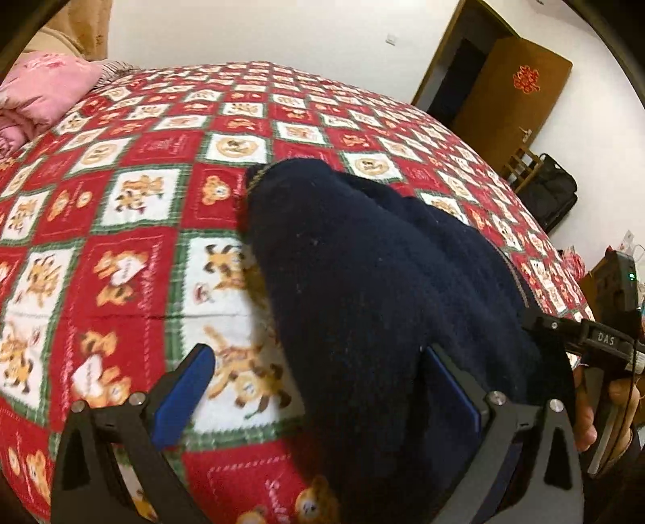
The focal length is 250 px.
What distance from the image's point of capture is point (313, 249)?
0.423ft

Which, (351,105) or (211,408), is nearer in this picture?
(211,408)

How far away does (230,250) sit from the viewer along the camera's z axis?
183 millimetres

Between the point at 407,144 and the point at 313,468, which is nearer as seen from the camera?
the point at 313,468

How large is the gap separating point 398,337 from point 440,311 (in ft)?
0.11

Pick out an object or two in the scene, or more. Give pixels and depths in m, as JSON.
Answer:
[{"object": "bedspread", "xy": [132, 250], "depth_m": 0.153}, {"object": "folded navy sweater", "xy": [383, 290], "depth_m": 0.113}, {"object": "bed", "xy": [169, 169], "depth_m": 0.210}]

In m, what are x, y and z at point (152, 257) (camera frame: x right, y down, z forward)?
(-0.123, -0.013, 0.156)

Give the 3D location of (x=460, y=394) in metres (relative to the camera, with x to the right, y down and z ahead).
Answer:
(0.051, 0.041, 0.067)

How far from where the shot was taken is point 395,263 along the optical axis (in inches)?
4.86

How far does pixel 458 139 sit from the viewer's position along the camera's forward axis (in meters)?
0.72

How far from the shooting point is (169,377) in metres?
0.08

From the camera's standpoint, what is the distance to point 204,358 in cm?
10.0

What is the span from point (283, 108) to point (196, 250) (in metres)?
0.39

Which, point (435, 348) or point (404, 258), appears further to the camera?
point (404, 258)

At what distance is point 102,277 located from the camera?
132mm

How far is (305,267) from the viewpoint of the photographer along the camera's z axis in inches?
5.01

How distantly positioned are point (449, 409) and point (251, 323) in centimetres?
12.5

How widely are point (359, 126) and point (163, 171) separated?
40.0cm
